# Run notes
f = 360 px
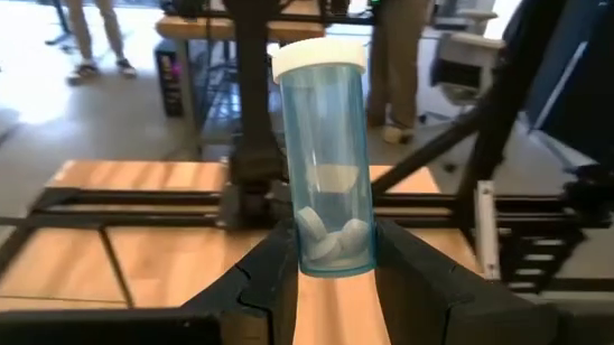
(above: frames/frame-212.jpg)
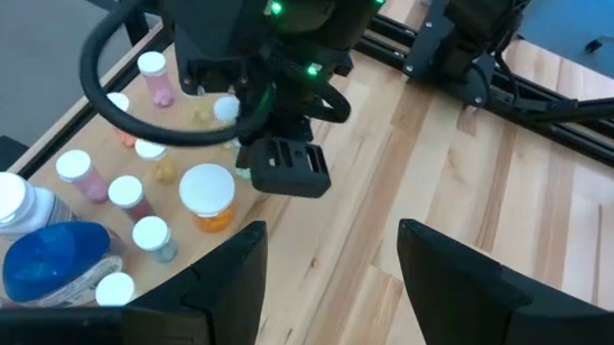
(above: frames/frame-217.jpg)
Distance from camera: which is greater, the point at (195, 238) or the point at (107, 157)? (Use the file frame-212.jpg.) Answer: point at (107, 157)
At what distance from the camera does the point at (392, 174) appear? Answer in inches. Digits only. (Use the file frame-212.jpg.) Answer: 22.5
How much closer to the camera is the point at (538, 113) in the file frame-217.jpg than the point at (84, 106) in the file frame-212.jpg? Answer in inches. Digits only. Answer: 84.6
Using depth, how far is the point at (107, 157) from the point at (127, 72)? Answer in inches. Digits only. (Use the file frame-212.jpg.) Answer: 50.1
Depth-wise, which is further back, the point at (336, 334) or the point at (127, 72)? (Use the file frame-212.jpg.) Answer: point at (127, 72)
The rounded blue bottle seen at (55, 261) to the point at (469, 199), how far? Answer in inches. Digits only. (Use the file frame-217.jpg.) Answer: 17.4
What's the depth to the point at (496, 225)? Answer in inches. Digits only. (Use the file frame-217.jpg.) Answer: 18.0
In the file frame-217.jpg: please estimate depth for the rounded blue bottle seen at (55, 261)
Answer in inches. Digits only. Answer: 9.4
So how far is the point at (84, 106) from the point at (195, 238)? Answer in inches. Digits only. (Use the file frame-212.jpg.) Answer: 102.8
